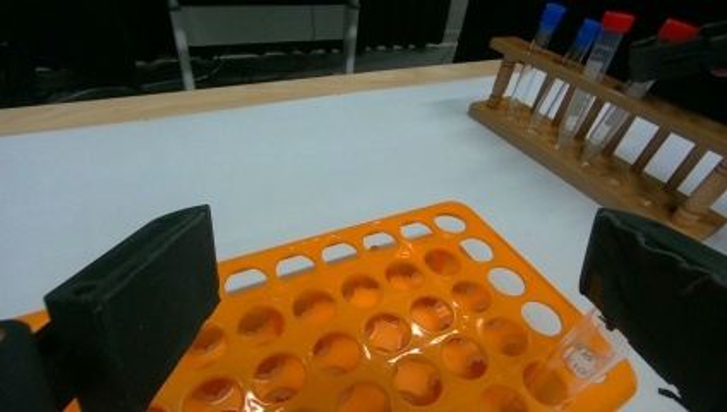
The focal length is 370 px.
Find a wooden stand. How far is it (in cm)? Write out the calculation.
Pixel: (616, 184)
Endpoints: (583, 190), (623, 95)
Apparent size = sqrt((623 - 583)^2 + (190 - 95)^2) = 103 px
Real size: about 8.4 cm
Distance = focal length * real size / apparent size = 370 * 8.4 / 103 = 30.2 cm
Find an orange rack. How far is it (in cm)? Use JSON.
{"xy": [390, 315], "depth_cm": 15.8}
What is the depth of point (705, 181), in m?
0.27
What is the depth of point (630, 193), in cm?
31.5
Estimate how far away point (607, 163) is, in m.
0.35
